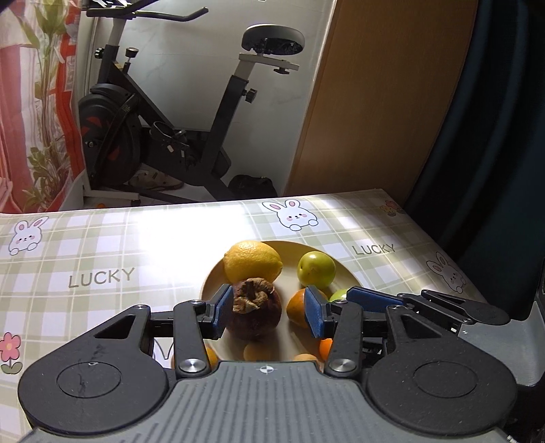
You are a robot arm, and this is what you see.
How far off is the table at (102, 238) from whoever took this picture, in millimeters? Depth: 304 millimeters.
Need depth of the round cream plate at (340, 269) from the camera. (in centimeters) The depth is 31.4 centimeters.
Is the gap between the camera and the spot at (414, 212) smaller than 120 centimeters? yes
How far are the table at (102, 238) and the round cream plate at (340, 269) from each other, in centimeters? 32.8 centimeters
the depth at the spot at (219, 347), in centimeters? Depth: 21.5 centimeters.
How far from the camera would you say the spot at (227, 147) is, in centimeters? Around 120.2 centimeters.
